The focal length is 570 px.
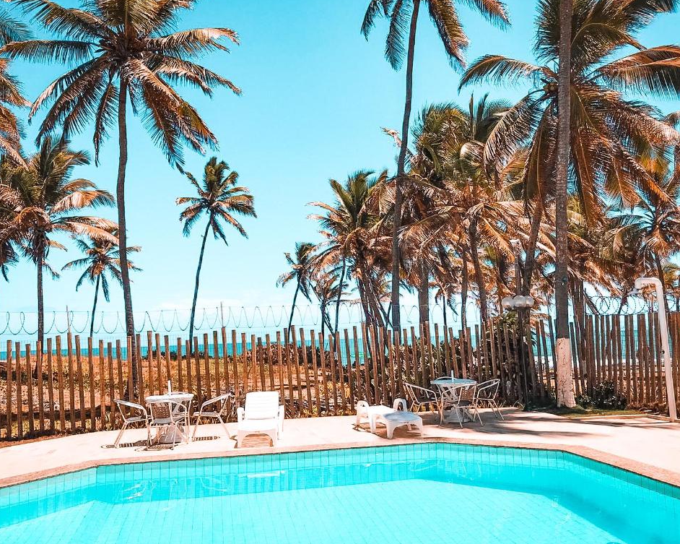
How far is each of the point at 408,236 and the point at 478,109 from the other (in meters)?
5.40

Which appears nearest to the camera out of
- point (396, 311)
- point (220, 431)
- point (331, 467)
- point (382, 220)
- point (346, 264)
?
point (331, 467)

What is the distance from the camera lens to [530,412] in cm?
1122

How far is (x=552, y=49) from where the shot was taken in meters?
13.1

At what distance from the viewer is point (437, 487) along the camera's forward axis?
690 centimetres

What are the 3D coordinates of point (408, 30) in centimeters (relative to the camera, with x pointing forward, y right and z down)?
(1738, 207, -731)

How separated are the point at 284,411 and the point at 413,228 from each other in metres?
8.42

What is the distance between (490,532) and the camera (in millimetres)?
5328

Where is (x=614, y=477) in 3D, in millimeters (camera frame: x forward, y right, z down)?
(6460, 3090, 2306)

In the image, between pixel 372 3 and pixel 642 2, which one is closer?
pixel 642 2

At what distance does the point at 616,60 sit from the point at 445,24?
559cm

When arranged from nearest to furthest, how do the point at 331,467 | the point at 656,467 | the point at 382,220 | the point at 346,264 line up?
the point at 656,467 < the point at 331,467 < the point at 382,220 < the point at 346,264

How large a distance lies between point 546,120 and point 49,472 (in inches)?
457

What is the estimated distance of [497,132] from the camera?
12646 millimetres

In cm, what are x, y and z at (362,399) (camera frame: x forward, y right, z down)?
(1180, 47, 261)

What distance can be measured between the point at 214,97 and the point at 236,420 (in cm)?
763

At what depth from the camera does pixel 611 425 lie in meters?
9.56

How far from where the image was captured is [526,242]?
18.6 meters

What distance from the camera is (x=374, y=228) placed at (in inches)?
924

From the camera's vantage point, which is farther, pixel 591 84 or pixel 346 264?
pixel 346 264

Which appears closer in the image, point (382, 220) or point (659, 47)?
point (659, 47)

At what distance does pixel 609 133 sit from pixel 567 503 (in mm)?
9147

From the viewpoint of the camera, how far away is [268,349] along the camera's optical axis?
10.8m
